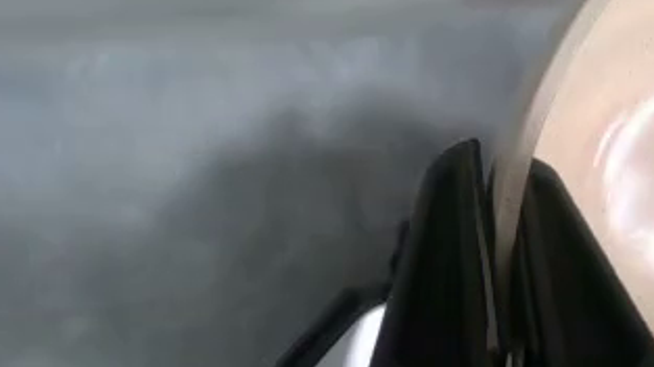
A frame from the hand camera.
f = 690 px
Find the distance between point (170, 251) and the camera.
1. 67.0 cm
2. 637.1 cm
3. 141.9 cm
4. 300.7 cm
1
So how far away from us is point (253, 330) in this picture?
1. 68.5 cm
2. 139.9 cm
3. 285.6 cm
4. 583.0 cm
1
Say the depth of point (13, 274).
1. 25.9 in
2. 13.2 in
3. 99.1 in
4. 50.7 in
1
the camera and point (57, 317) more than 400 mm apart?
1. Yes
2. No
1
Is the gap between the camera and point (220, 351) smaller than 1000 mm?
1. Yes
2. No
1
